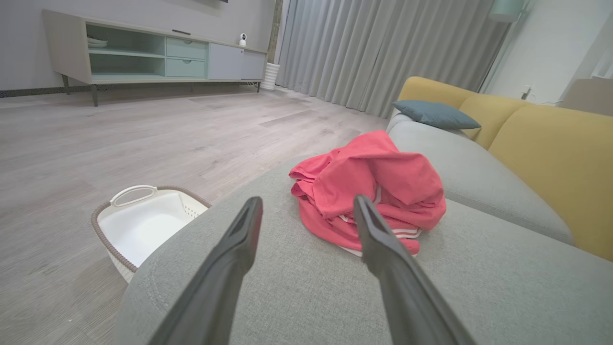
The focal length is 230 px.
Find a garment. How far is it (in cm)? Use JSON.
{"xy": [365, 168], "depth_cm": 30.7}
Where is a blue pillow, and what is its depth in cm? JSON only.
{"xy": [435, 114], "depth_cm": 161.5}
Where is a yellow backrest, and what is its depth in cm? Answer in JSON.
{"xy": [552, 144], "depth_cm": 91.6}
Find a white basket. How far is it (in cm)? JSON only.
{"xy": [135, 224], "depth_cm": 61.5}
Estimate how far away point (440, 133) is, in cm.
131.3
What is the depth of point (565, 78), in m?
1.437
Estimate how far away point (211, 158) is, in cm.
122.2
